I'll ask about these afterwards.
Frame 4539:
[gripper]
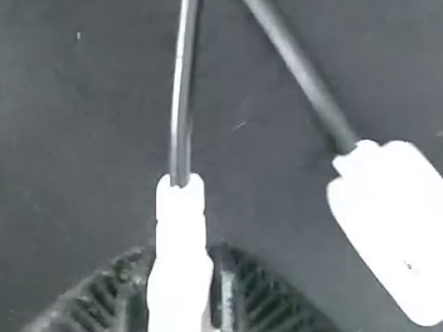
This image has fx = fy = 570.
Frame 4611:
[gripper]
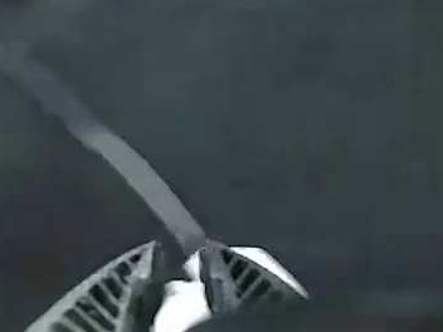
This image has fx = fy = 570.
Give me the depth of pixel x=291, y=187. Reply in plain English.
The depth is 9 inches.
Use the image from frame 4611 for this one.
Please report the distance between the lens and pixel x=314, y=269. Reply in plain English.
Pixel x=314, y=269 sits about 9 inches away.
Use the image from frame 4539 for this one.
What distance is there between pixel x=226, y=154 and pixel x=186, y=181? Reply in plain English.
About 2 inches, straight-line.
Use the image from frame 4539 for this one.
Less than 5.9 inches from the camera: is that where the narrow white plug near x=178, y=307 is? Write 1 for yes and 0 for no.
1
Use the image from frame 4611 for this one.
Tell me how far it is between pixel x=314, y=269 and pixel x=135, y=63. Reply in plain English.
My estimate is 5 inches.
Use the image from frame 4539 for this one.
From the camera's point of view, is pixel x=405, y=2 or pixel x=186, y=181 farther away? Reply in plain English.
That's pixel x=405, y=2.
